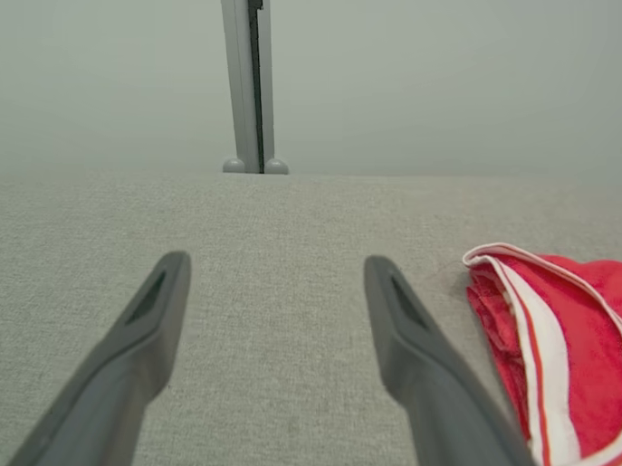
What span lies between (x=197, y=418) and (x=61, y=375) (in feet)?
0.271

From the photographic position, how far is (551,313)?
24.0 centimetres

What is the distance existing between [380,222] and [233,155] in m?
0.432

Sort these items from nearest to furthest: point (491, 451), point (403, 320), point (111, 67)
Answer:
point (491, 451) < point (403, 320) < point (111, 67)

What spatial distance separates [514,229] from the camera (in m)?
0.360

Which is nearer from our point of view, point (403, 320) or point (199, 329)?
point (403, 320)

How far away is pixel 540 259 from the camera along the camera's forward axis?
0.886 ft

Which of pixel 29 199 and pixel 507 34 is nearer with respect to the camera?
pixel 29 199

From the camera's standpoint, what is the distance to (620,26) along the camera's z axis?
591 millimetres

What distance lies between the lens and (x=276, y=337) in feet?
0.826

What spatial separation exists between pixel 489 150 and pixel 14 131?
2.610 feet

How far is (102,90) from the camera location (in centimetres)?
68.8

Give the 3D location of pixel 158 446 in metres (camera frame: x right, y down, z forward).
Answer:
(-0.071, 0.100, 0.198)

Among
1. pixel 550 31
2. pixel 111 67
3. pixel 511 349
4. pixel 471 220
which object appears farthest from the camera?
pixel 111 67

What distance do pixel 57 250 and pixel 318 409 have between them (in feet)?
0.767

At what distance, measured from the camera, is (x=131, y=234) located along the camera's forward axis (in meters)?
0.339

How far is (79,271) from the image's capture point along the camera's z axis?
300 millimetres

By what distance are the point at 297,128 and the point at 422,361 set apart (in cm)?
65.5

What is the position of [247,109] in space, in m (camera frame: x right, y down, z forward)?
(-0.100, -0.195, 0.693)

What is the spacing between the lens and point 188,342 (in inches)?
9.73

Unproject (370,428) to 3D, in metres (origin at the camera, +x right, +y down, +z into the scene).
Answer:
(0.028, 0.093, 0.209)

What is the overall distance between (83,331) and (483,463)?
249mm

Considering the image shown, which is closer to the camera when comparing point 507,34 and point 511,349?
point 511,349
